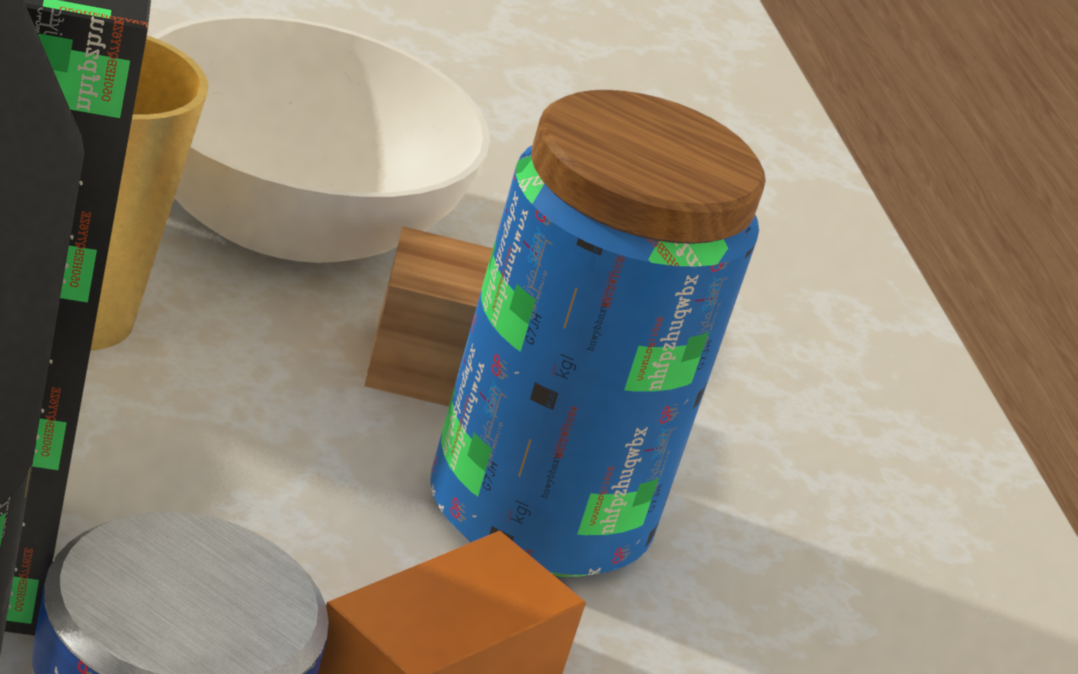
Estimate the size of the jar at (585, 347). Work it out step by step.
Physical size ≈ 15.8 cm
Endpoints: (518, 544), (671, 101)
Size in the image = √((671 − 518)² + (544 − 101)²) = 469 px
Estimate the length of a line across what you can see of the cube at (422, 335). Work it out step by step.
Physical size ≈ 6.2 cm
Endpoints: (407, 396), (447, 237)
Size in the image = √((447 − 407)² + (396 − 237)²) = 164 px
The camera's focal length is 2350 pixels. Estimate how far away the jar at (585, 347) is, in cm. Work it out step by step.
Depth = focal length × physical size ÷ size in the image = 2350 × 15.8 ÷ 469 = 79.2 cm
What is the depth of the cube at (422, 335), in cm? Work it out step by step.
Depth = focal length × physical size ÷ size in the image = 2350 × 6.2 ÷ 164 = 88.8 cm
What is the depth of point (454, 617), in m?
0.725
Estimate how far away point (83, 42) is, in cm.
61.0
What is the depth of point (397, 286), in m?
0.854
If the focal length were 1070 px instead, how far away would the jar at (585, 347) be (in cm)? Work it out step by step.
Depth = focal length × physical size ÷ size in the image = 1070 × 15.8 ÷ 469 = 36.0 cm
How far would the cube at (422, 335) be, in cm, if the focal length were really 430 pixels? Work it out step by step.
Depth = focal length × physical size ÷ size in the image = 430 × 6.2 ÷ 164 = 16.3 cm
